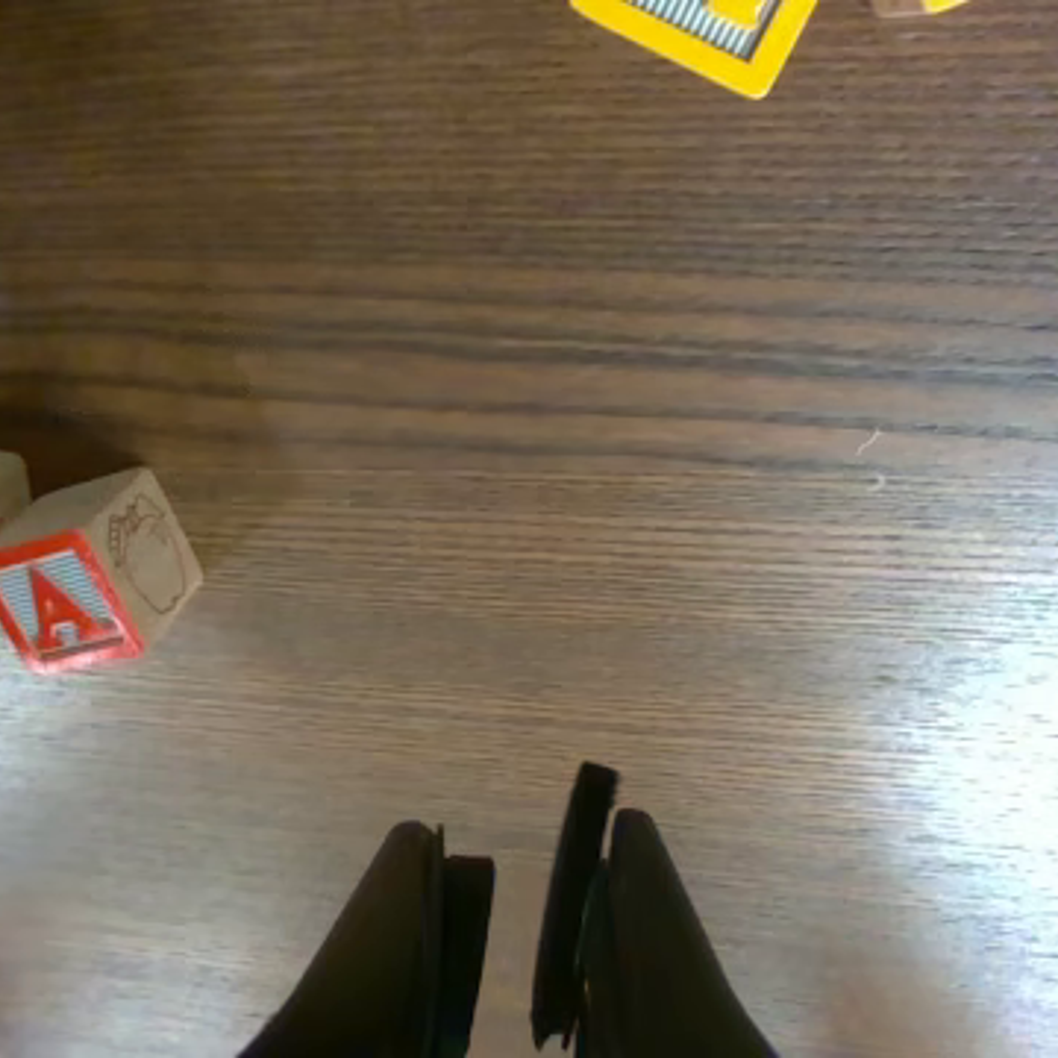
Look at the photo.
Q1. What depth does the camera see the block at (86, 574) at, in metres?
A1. 0.189 metres

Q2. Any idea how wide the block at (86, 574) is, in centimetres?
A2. 4.0 centimetres

